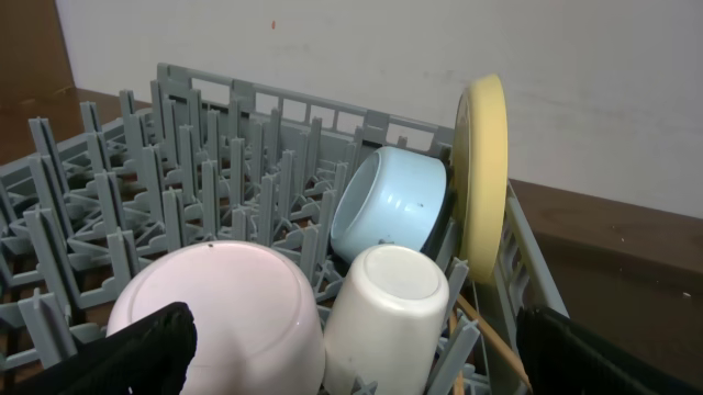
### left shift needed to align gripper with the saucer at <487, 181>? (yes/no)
no

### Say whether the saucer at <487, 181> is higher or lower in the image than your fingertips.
higher

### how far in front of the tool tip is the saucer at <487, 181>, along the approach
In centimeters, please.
15.0 cm

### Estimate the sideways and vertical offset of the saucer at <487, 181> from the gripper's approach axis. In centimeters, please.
9.0 cm to the right, 2.3 cm down

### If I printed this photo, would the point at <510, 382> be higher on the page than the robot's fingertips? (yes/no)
no

